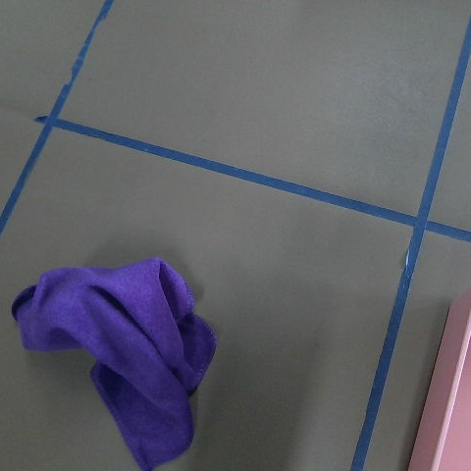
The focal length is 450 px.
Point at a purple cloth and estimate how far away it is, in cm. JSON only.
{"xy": [128, 314], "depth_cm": 35.6}
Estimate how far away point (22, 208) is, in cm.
46.4
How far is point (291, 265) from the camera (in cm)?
43.7
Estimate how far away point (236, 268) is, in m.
0.44
